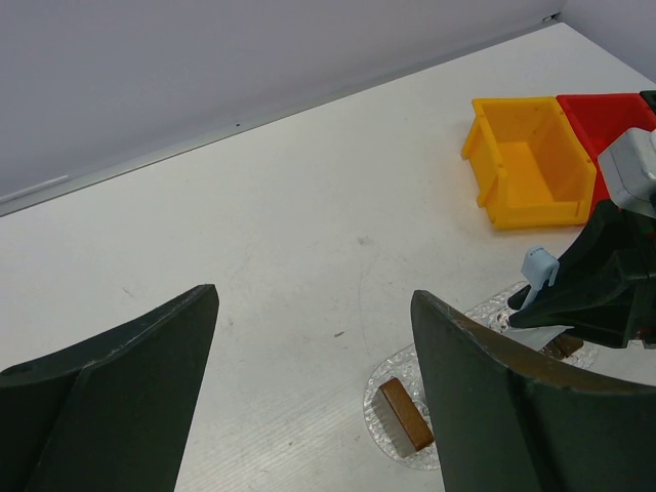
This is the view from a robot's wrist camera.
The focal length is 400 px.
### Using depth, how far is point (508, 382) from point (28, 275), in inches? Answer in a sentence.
The 3D distance between point (508, 382) and point (28, 275) comes to 22.7 in.

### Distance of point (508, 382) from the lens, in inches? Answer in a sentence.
The z-distance from the camera to point (508, 382) is 2.7 in.

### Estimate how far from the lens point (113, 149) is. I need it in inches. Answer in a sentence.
Point (113, 149) has a depth from the camera of 23.1 in.

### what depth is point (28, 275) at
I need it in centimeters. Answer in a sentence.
Point (28, 275) is at a depth of 48.9 cm.

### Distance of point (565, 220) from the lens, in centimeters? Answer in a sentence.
Point (565, 220) sits 50.8 cm from the camera.

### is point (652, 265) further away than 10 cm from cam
yes

